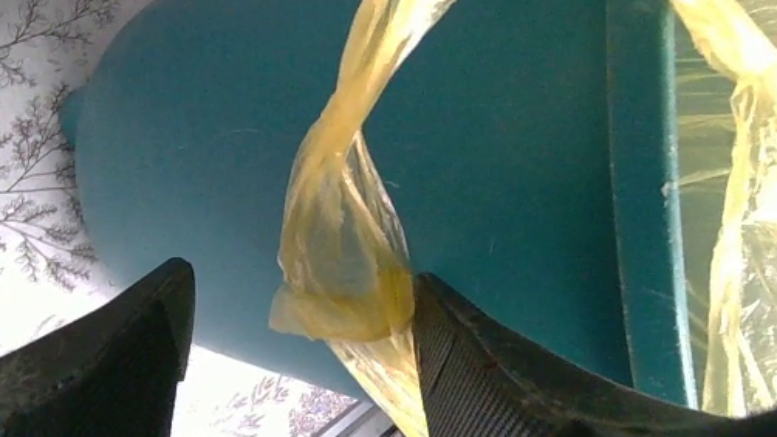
If this photo were flipped top to bottom, which half would the part of the bin at [510, 144] appear in, right or left?
Right.

In which direction, left or right, would the bin at [510, 144] travel across the frame if it were taken away from the middle?
Right.

